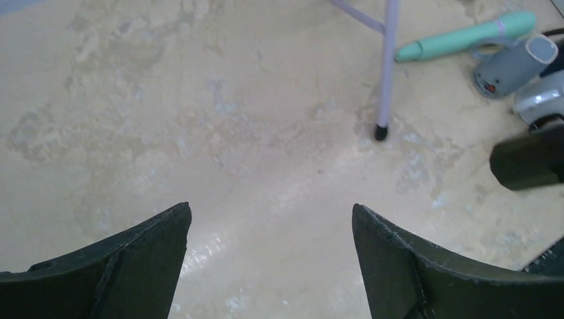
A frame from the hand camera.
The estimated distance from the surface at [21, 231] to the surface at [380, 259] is 450 millimeters.
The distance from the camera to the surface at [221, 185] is 392 millimeters.
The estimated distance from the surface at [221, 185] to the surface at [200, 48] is 213 millimeters.
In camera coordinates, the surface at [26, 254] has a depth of 351 millimeters.
